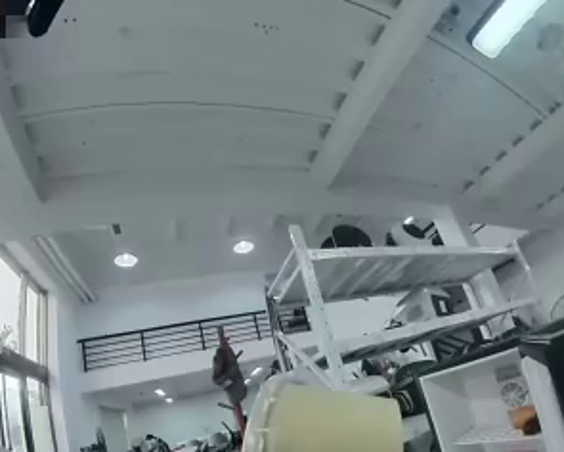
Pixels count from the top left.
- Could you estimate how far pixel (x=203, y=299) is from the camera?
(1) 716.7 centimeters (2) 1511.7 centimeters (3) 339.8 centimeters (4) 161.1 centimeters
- 1
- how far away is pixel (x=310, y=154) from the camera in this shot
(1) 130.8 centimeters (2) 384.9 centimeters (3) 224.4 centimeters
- 3
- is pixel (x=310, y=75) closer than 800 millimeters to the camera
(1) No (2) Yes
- 1
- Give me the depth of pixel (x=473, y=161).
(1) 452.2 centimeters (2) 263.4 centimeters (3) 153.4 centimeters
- 2
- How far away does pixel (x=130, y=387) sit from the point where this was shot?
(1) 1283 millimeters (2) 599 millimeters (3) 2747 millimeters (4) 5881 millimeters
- 4
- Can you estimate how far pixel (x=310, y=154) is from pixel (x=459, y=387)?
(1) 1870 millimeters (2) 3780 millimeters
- 1
